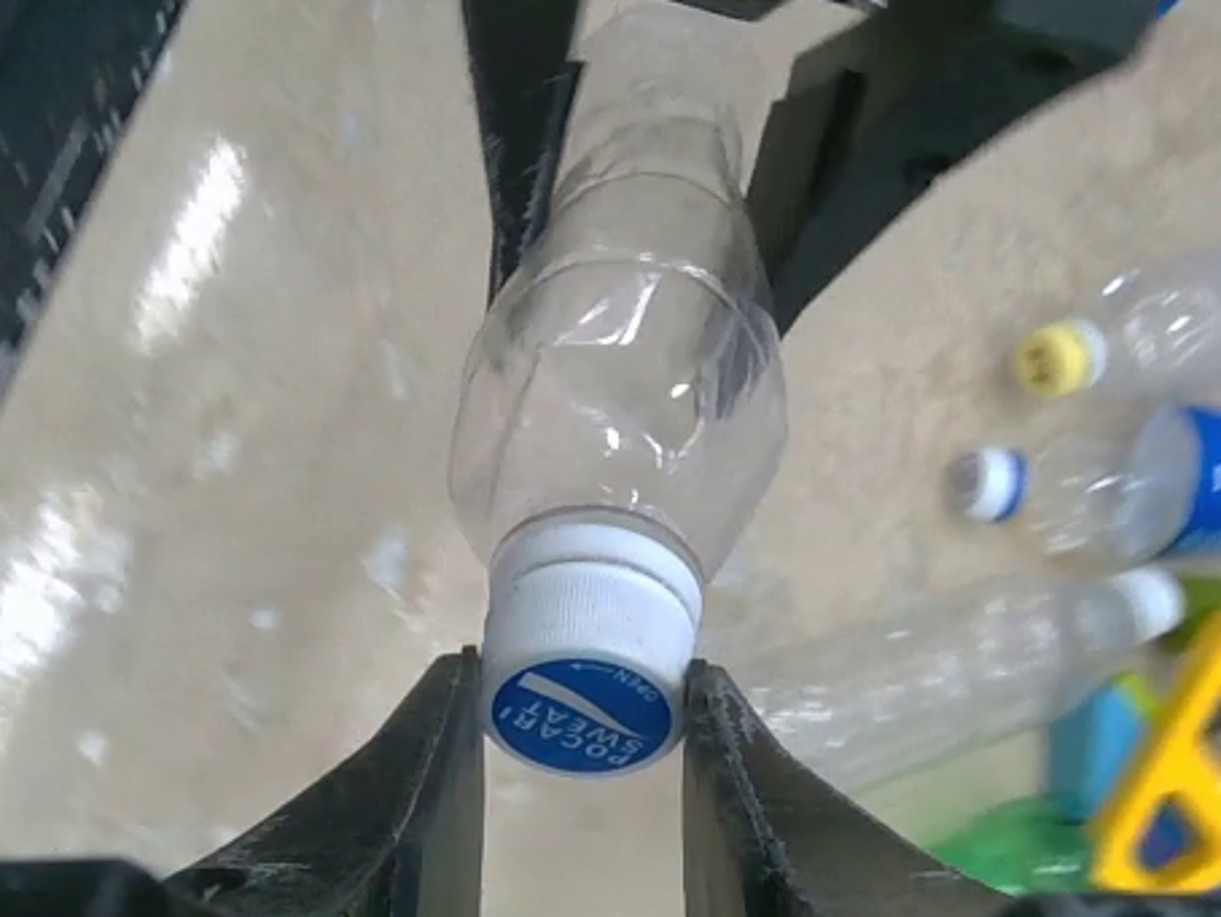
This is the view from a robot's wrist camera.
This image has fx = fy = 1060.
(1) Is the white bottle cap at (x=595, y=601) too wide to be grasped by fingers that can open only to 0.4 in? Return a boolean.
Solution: True
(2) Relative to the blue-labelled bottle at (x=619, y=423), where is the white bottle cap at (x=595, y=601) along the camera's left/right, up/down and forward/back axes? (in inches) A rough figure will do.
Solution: Left by 0 in, down by 1 in, back by 1 in
